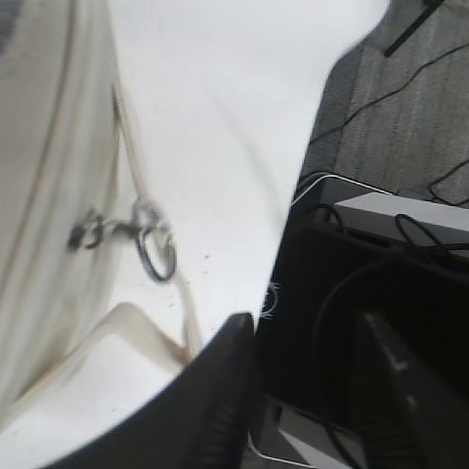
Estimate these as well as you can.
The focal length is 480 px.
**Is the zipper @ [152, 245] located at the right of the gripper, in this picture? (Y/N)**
N

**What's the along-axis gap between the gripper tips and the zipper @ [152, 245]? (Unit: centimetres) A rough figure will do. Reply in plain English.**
Projected onto the approach axis, the distance from the fingertips to the zipper @ [152, 245] comes to 12 centimetres.

